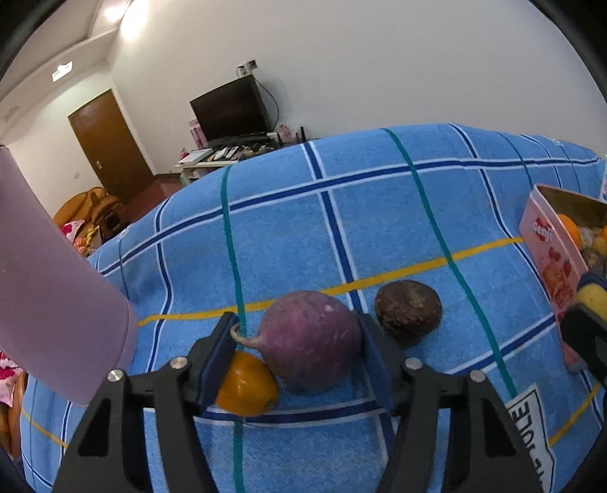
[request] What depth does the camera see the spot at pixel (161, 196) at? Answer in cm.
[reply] 282.4
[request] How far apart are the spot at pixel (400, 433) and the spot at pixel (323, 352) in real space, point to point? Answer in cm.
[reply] 4.7
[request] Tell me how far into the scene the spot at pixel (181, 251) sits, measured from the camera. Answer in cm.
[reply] 18.3
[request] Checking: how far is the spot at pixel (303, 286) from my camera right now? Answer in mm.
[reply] 159
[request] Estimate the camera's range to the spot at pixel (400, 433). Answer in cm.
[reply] 4.9
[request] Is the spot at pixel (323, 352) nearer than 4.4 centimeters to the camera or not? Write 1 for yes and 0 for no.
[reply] 0
